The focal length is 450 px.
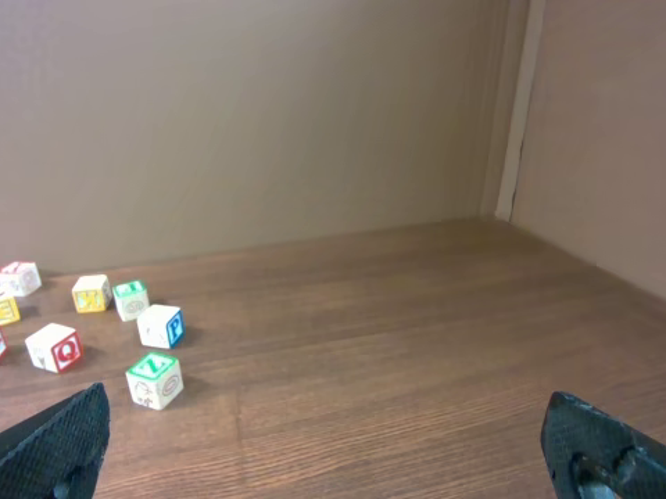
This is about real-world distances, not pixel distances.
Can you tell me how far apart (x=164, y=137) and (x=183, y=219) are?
108 millimetres

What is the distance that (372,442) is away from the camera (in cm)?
32.1

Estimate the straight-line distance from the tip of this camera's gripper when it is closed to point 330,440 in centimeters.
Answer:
25.1

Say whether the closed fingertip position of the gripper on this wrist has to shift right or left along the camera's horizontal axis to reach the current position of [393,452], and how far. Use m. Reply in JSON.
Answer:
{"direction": "right", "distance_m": 0.044}

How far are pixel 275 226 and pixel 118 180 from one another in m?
0.21

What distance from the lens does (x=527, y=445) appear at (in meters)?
0.32

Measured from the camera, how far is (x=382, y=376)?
1.271 ft

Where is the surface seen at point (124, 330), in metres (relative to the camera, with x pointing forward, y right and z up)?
(0.450, -0.211, -0.082)

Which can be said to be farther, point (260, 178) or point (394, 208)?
point (394, 208)

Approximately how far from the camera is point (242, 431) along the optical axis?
0.33m

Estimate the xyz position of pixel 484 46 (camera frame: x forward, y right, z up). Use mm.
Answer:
(646, 218, 292)

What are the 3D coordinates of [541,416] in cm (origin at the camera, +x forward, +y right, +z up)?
(34.4, 15.9, -12.7)

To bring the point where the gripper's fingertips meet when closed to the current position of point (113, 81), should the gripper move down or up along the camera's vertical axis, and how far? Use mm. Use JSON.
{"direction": "up", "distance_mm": 228}

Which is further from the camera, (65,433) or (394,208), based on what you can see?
(394,208)

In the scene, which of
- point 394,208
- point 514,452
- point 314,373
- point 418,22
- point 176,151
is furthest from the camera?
point 394,208

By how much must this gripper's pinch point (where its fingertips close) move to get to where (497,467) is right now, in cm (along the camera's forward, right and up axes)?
(20.7, 11.2, -11.2)

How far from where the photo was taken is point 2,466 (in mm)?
64

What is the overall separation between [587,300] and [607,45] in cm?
31.5

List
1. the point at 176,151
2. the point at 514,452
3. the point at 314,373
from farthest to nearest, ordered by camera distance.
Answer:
the point at 176,151
the point at 314,373
the point at 514,452

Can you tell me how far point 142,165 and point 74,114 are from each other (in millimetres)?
91

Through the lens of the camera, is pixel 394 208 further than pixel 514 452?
Yes

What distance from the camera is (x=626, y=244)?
0.55 m

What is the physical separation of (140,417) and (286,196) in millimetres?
362

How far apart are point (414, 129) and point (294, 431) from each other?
473mm

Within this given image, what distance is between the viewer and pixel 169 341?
41.9 centimetres

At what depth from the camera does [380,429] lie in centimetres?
33.3

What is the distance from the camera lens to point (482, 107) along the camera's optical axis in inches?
26.84
